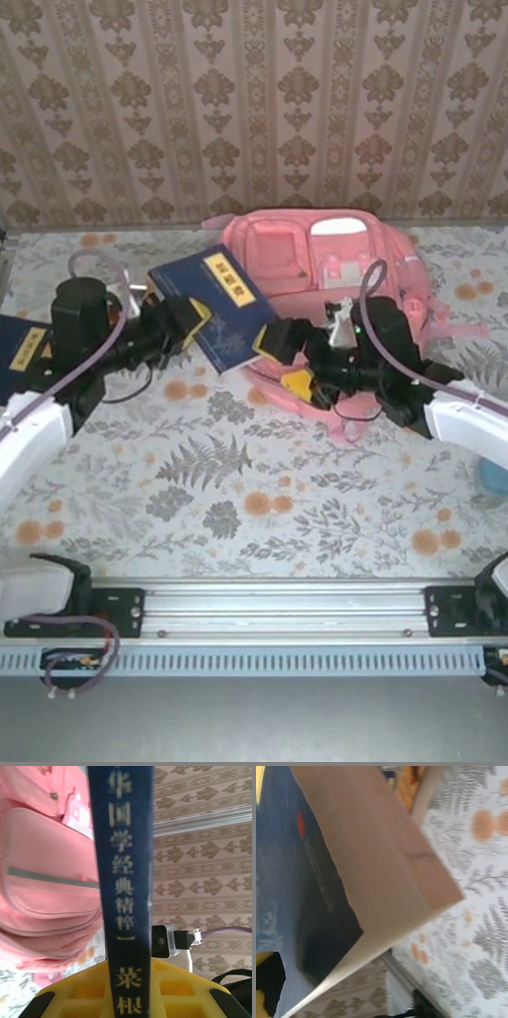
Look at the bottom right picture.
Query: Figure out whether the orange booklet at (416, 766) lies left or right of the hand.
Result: Right, judging by the image.
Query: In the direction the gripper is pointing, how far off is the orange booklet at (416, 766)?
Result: The orange booklet at (416, 766) is 0.365 meters ahead.
